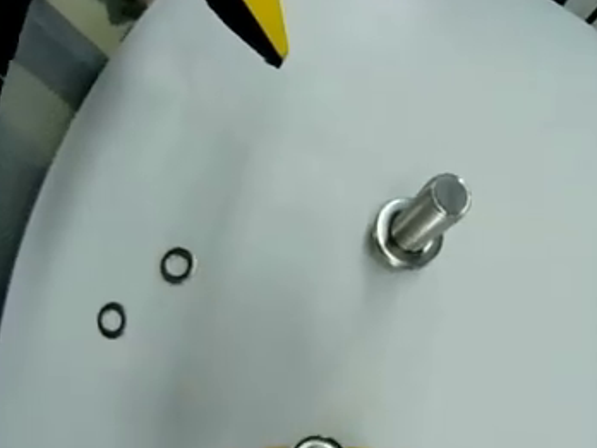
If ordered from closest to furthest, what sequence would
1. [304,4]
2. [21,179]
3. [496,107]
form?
[21,179]
[496,107]
[304,4]

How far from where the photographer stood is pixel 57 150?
208 mm

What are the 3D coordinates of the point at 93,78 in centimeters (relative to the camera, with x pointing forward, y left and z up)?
(23.2, 15.3, 11.9)

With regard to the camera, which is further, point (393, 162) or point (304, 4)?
point (304, 4)

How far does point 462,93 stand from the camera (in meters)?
0.230

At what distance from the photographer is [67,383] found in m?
0.159

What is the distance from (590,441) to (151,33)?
436 millimetres

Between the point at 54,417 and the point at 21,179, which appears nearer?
the point at 54,417

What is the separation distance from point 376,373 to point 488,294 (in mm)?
79

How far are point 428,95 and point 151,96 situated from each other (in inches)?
7.14

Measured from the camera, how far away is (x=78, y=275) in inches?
7.06

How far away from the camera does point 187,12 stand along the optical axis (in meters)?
0.250

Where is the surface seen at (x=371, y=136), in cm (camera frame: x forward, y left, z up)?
(21.2, -4.3, 5.3)

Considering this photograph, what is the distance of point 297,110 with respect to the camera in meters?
0.216

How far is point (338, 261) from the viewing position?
18.6cm

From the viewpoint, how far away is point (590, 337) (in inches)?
7.01

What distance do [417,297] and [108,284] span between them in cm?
16.7

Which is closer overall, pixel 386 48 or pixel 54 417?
pixel 54 417

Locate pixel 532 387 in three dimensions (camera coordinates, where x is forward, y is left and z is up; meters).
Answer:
(0.167, -0.140, -0.089)

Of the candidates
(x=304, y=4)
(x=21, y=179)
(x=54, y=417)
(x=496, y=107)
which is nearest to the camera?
(x=54, y=417)

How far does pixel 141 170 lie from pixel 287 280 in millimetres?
108

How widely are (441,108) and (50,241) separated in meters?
0.261

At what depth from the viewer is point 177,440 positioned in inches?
6.02
